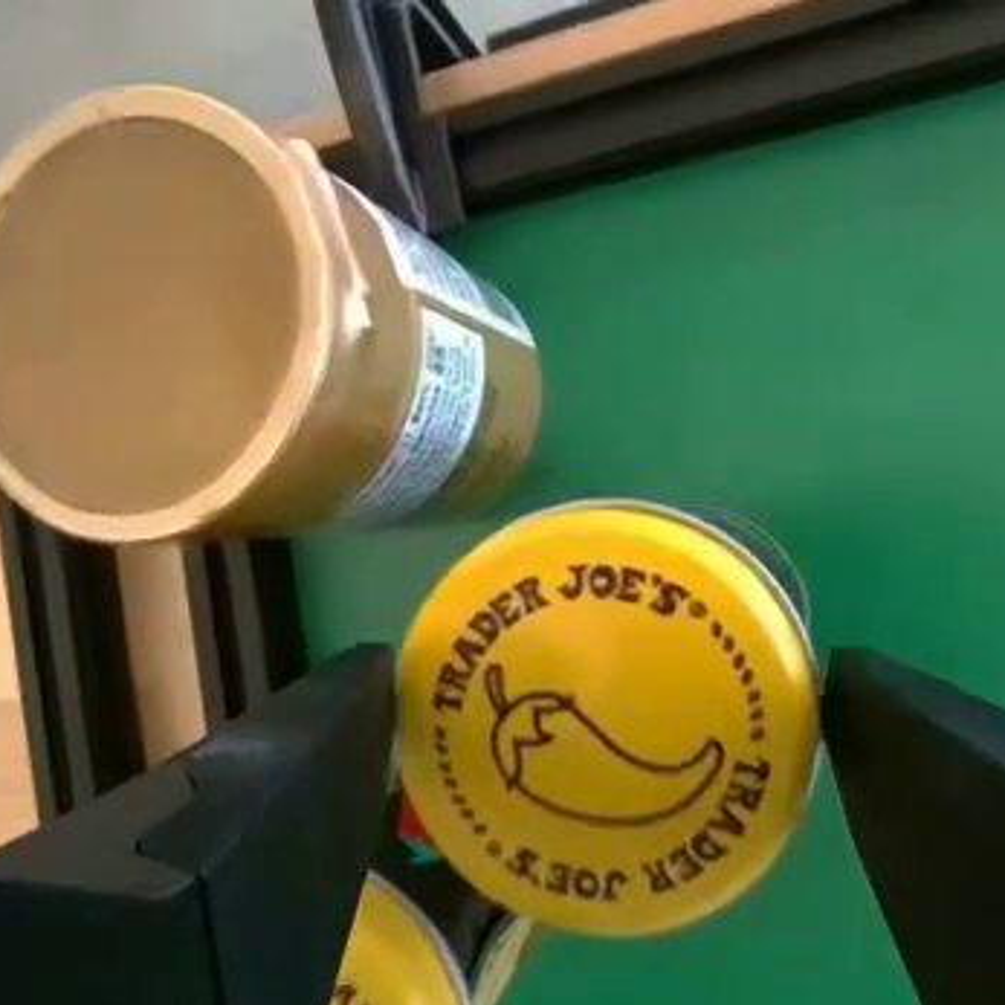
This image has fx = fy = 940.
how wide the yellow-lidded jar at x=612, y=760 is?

4.4 cm.

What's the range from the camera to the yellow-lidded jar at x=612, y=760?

9.9 cm.

